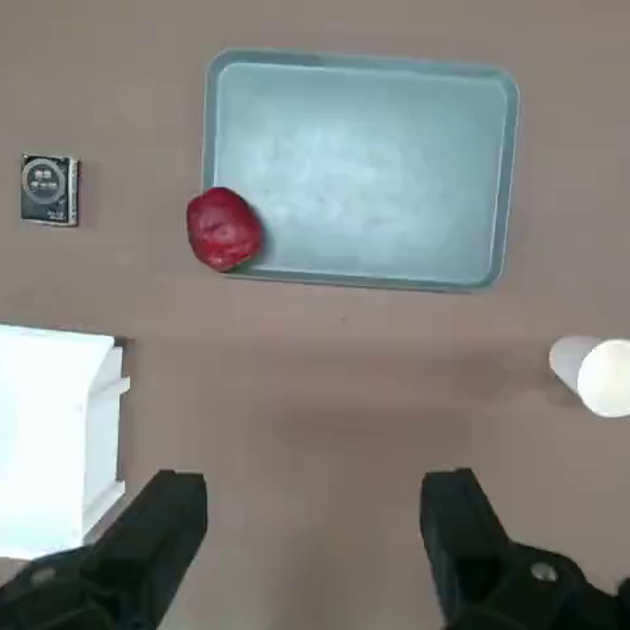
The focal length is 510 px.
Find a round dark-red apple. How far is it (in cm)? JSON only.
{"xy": [226, 227], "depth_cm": 52.3}
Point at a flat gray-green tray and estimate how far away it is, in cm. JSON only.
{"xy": [373, 159], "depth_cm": 57.8}
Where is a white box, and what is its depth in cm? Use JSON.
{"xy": [25, 433], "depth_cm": 56.6}
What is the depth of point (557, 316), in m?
0.605
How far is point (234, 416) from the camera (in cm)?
62.0
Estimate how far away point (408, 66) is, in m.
0.564
